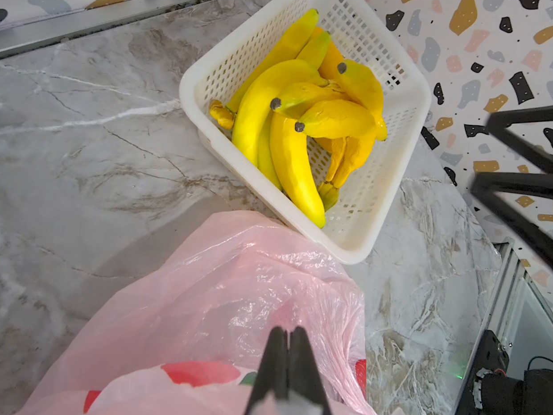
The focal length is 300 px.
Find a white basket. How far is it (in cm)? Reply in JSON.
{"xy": [368, 44], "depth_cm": 48.4}
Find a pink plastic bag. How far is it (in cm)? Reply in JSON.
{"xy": [246, 279], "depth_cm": 35.2}
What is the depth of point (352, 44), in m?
0.49
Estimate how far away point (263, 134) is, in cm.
35.2
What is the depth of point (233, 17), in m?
0.47
